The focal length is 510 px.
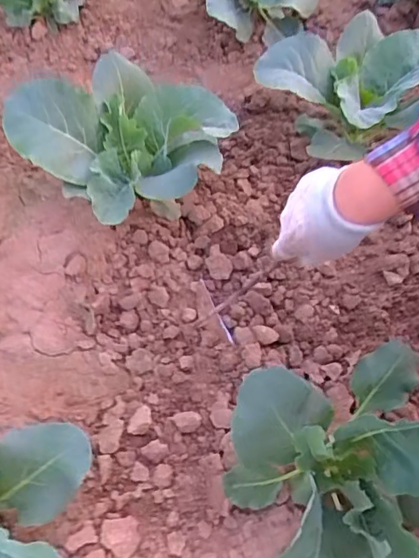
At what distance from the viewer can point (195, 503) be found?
623 mm

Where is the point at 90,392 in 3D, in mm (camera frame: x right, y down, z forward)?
(-162, 155, 697)

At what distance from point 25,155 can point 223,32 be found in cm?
61.0

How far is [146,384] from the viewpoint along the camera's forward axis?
0.695 meters

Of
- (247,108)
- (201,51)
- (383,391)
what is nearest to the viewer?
(383,391)

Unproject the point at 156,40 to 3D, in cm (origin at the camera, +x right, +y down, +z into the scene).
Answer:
(-11.7, -52.1, 110.7)

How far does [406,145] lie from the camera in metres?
0.428

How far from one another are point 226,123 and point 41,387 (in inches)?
18.17

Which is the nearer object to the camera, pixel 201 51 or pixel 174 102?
pixel 174 102

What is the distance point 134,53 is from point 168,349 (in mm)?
669

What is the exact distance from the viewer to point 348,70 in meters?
0.880

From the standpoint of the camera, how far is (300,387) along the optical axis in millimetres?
494

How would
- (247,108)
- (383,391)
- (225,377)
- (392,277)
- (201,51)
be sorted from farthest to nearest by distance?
(201,51), (247,108), (392,277), (225,377), (383,391)

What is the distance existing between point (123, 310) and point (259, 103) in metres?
0.508

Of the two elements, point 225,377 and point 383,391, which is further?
point 225,377

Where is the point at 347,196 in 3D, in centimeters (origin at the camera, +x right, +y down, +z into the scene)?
(11.8, -7.1, 44.6)

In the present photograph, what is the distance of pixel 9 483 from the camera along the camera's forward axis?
54.0 cm

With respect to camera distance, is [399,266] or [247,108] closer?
[399,266]

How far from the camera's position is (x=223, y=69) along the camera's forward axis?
1059mm

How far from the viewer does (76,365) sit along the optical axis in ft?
2.335

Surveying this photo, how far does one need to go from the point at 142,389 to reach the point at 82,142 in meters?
0.373

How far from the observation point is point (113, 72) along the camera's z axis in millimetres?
770

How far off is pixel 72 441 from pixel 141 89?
0.546 m
